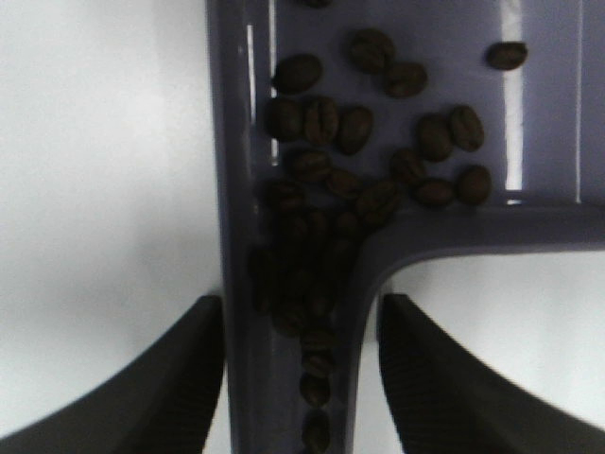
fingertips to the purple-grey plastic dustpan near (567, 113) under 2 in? Nope
